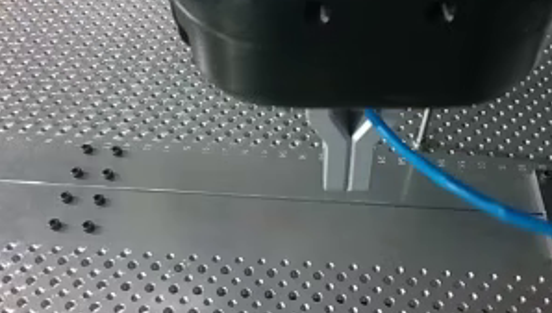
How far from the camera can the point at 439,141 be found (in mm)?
579

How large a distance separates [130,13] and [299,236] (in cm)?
39.4

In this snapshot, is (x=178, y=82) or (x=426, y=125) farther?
(x=178, y=82)

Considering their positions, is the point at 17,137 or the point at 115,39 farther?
the point at 115,39

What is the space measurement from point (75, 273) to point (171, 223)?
8.9cm

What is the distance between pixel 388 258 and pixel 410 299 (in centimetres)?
4.1

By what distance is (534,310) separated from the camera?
1.505ft

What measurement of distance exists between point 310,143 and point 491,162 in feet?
0.607

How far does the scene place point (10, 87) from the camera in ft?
2.101

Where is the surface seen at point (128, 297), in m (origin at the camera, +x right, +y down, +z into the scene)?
(-0.121, 0.116, 0.473)

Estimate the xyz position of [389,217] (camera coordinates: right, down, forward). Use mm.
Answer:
(106, 57, 520)

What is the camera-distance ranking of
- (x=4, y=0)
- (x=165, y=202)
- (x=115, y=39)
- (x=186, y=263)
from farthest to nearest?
(x=4, y=0)
(x=115, y=39)
(x=165, y=202)
(x=186, y=263)

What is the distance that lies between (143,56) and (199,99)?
10.2 centimetres

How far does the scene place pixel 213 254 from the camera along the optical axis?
0.498 meters

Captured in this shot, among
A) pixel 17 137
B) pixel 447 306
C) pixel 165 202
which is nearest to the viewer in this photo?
pixel 447 306

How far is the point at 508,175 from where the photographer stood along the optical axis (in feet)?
1.803

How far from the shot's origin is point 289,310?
1.518ft

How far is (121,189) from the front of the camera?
1.788 ft

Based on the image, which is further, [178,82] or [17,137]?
[178,82]

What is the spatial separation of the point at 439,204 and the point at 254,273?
0.187 metres

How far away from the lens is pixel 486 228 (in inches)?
20.06

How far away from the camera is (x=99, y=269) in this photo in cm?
49.1

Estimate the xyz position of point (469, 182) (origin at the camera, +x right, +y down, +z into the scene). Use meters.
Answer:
(0.190, 0.026, 0.545)
